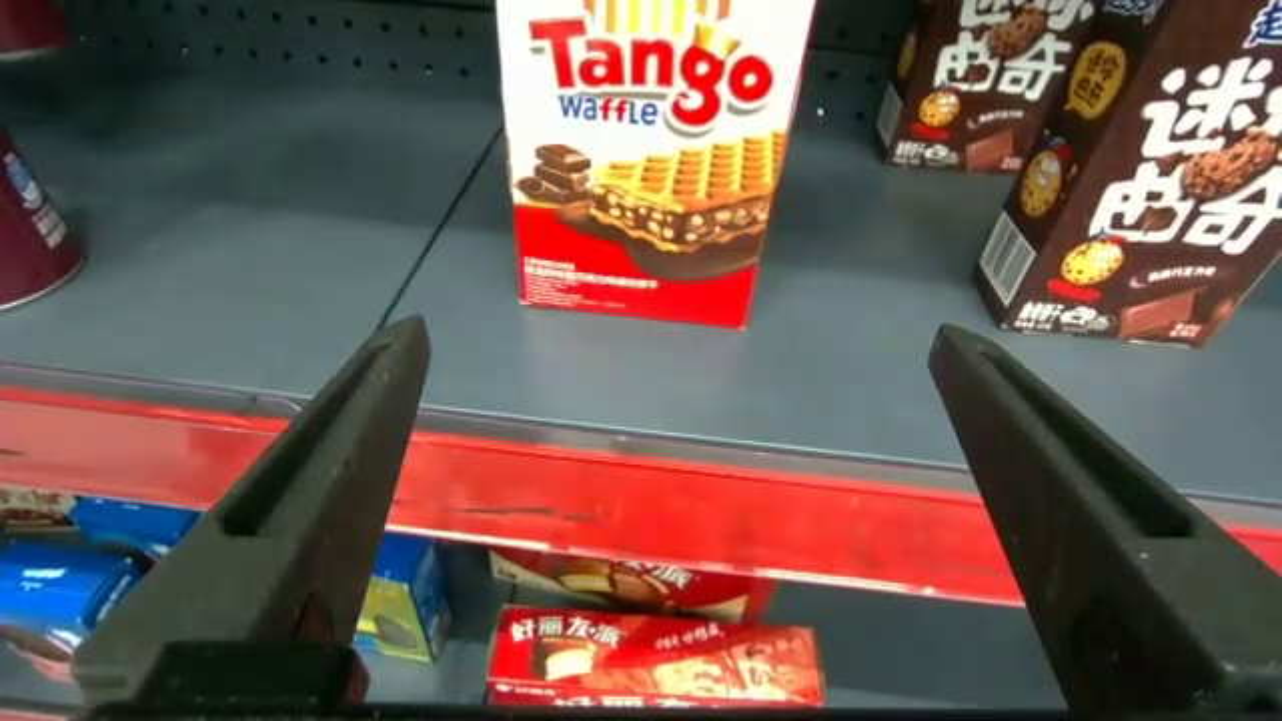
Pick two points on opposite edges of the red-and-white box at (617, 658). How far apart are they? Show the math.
Real span: about 23.8 cm
Edge pixels: (492, 655), (818, 665)
Apparent span = sqrt((818 - 492)^2 + (665 - 655)^2) = 326 px
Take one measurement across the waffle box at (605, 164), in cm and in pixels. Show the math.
Real span: about 9.6 cm
Edge pixels: (509, 164), (782, 164)
Apparent span = 782 - 509 = 273 px
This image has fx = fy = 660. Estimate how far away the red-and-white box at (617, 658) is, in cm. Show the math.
Depth = focal length * real span / apparent span = 660 * 23.8 / 326 = 48.2 cm
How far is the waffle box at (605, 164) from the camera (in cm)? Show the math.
Depth = focal length * real span / apparent span = 660 * 9.6 / 273 = 23.2 cm
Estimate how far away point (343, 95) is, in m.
0.44
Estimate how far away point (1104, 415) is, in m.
0.25
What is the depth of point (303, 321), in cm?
27.0
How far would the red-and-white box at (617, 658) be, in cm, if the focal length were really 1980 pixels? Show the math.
Depth = focal length * real span / apparent span = 1980 * 23.8 / 326 = 144.6 cm
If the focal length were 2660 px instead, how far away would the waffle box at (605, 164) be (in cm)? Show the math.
Depth = focal length * real span / apparent span = 2660 * 9.6 / 273 = 93.5 cm
